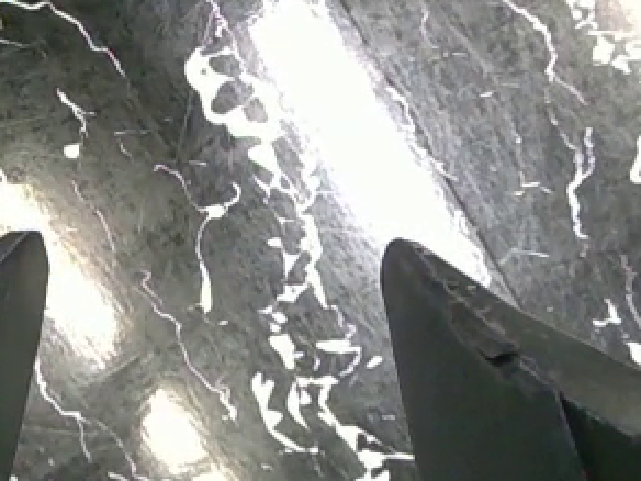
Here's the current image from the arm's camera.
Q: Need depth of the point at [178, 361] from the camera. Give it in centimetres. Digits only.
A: 33.3
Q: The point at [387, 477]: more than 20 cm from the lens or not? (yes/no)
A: yes
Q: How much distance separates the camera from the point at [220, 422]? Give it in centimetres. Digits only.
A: 34.2
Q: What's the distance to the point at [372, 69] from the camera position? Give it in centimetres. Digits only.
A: 31.9
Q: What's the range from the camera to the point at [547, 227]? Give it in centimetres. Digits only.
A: 34.4
